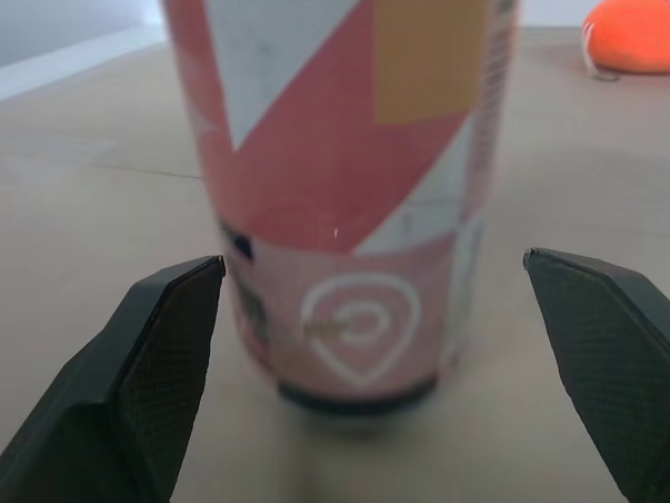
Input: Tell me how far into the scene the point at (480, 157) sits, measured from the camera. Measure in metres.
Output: 0.076
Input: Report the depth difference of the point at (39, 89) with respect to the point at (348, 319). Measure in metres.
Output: 0.290
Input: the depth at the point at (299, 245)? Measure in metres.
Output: 0.083
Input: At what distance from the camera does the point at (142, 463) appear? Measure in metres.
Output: 0.063
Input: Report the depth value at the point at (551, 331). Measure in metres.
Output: 0.088
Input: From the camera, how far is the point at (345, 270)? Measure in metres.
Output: 0.083
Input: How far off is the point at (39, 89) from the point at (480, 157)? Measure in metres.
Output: 0.432
